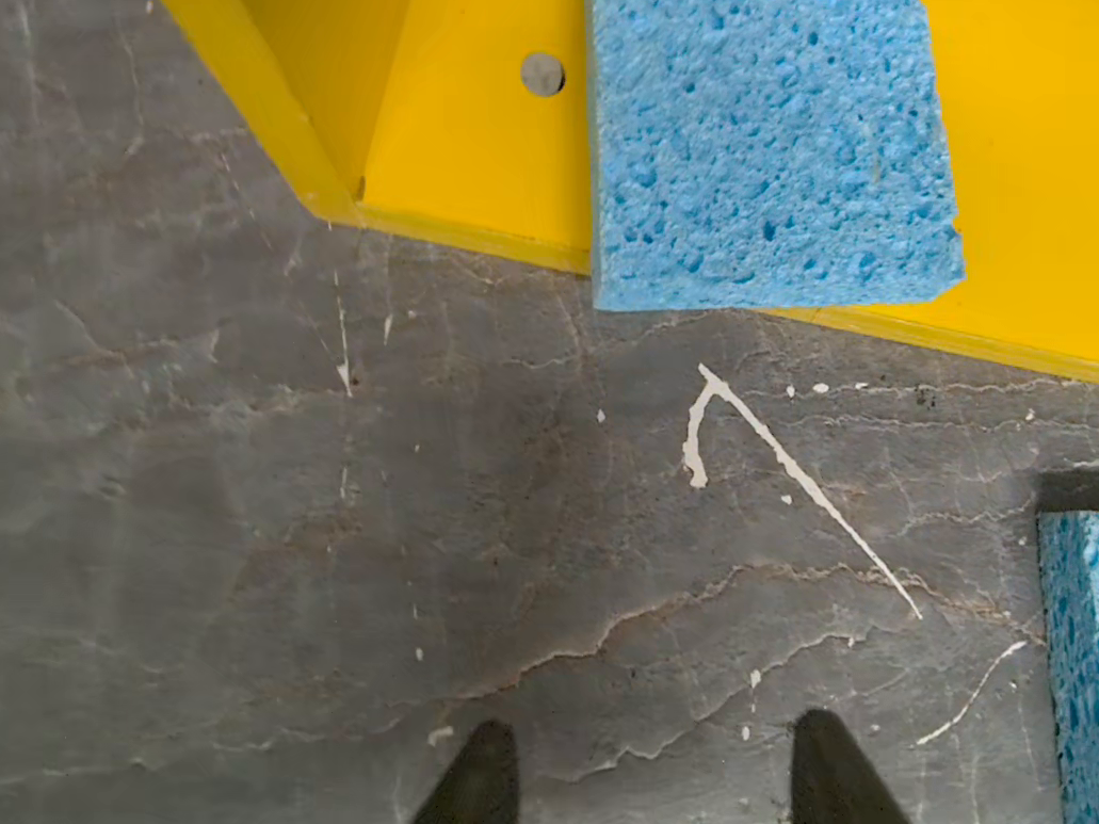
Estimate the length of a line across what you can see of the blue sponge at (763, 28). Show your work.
Actual size ≈ 7.5 cm
Edges: (589, 33), (926, 24)
Size in the image = √((926 - 589)² + (33 - 24)²) = 337 px
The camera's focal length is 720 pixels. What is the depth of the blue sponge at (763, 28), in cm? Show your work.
Distance = focal length × actual size / size in the image = 720 × 7.5 / 337 = 16.0 cm
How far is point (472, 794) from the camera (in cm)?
7.8
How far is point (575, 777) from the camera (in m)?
0.139
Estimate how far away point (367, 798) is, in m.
0.133
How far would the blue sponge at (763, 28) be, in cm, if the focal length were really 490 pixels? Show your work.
Distance = focal length × actual size / size in the image = 490 × 7.5 / 337 = 10.9 cm
